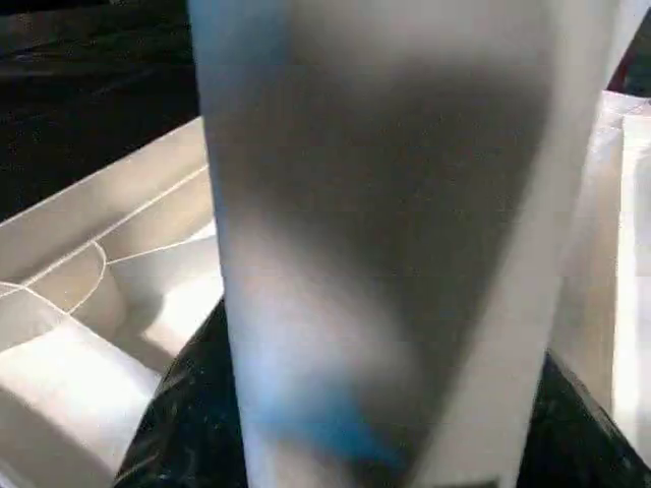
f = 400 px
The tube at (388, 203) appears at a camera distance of 5 cm.
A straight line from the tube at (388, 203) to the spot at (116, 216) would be 27 cm long.
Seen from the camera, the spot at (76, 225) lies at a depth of 25 cm.
